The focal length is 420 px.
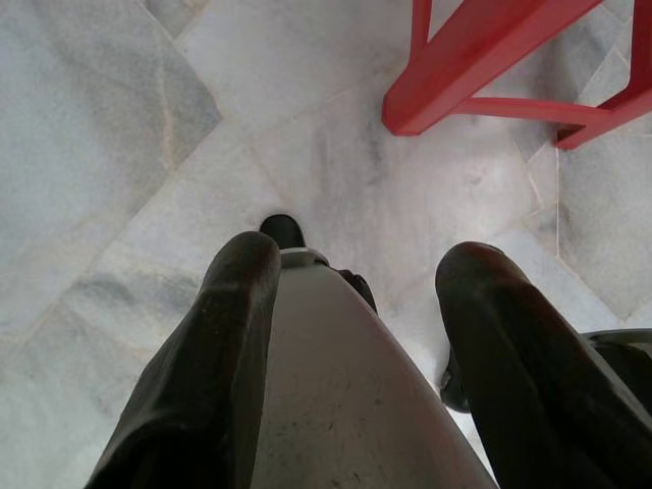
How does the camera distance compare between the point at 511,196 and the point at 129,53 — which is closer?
the point at 129,53

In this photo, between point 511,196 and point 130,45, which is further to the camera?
point 511,196

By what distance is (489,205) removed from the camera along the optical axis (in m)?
0.663

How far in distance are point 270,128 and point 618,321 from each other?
0.658 m

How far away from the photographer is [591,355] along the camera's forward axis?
0.064 meters

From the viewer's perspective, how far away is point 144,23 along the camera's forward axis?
0.595m

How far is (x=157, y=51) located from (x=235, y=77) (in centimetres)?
11.7

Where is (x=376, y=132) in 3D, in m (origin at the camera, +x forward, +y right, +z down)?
(0.635, 0.072, -0.171)

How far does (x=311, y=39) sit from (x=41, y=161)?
0.428m

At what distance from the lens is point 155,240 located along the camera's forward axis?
60.7 centimetres

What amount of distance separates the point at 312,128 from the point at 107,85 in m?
0.299

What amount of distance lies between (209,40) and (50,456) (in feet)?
2.139

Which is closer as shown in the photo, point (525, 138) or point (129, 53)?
point (129, 53)

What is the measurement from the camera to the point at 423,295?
0.654 metres

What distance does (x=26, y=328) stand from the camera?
1.954ft

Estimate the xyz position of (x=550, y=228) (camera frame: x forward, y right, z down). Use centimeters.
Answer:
(67.9, 36.3, -2.7)

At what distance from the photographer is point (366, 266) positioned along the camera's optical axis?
2.104 ft

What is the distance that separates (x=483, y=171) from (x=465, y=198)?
5.2 centimetres

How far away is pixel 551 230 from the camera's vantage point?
0.680 metres

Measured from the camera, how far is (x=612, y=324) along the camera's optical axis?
27.61 inches

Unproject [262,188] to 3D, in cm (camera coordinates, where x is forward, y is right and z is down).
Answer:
(62.0, -9.9, -8.3)
